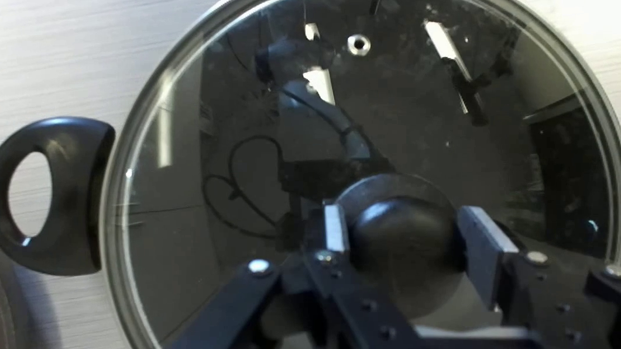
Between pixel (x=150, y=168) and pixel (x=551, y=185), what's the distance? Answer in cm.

19.5

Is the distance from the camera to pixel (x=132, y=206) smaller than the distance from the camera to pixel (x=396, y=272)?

No

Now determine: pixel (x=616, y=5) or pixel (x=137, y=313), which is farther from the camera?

pixel (x=616, y=5)

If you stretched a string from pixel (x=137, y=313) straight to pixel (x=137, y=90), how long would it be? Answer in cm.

17.8

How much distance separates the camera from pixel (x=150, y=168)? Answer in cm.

20.6

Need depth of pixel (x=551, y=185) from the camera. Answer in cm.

21.0

